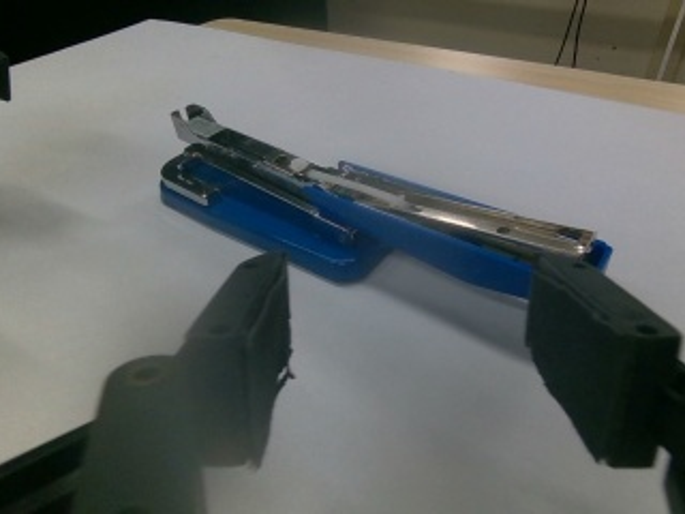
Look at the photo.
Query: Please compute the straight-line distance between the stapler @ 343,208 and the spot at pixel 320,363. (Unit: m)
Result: 0.060 meters
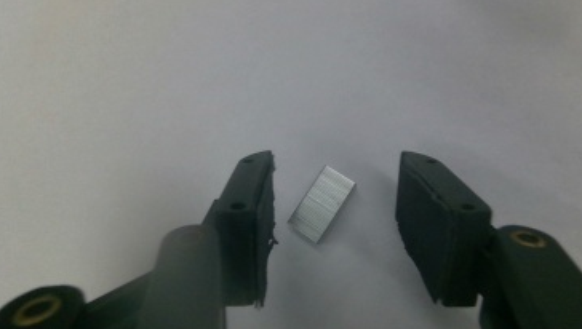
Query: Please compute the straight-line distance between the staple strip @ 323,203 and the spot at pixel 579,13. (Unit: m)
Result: 0.118 meters
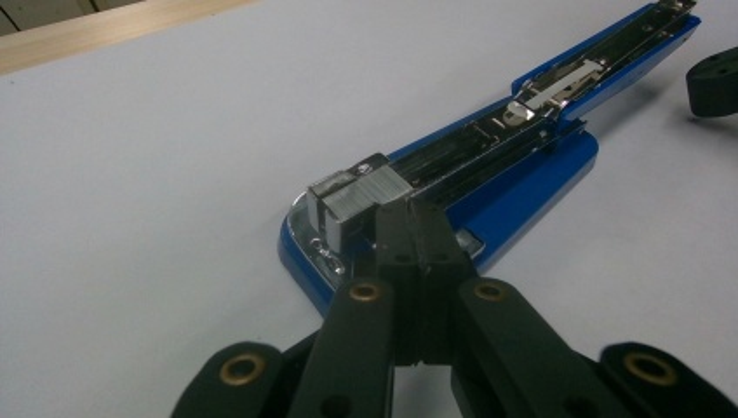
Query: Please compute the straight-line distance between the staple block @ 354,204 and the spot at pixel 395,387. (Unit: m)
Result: 0.056 meters
